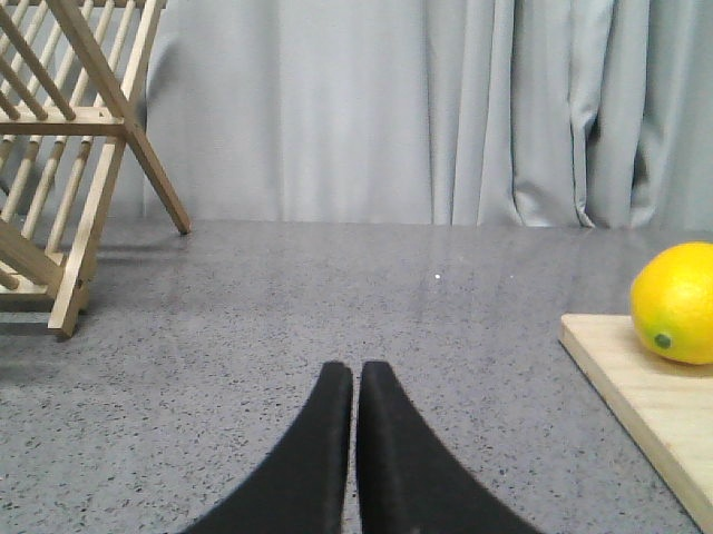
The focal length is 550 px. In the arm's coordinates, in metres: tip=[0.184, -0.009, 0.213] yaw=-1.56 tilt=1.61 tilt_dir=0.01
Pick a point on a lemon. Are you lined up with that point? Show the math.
Lemon: at (672, 289)
Where the gripper would land if lowered straight down: below the picture
Error right in the picture ≈ 0.183 m
Error up in the picture ≈ 0.189 m
Picture right, in the arm's axes = (cos(yaw), sin(yaw)) = (cos(-1.56), sin(-1.56)) = (0.011, -1.000)
Picture up, in the arm's axes = (-sin(yaw), cos(yaw)) = (1.000, 0.011)
Move = error right * picture right + error up * picture up = 0.183 * (0.011, -1.000) + 0.189 * (1.000, 0.011) = (0.191, -0.181) m
New position = tip + move = (0.184, -0.009) + (0.191, -0.181) = (0.375, -0.190) m
Distance to move = sqrt(0.191^2 + (-0.181)^2) = 0.263 m
Lined up (within 0.02 m)? 0.263 >= 0.02, so no
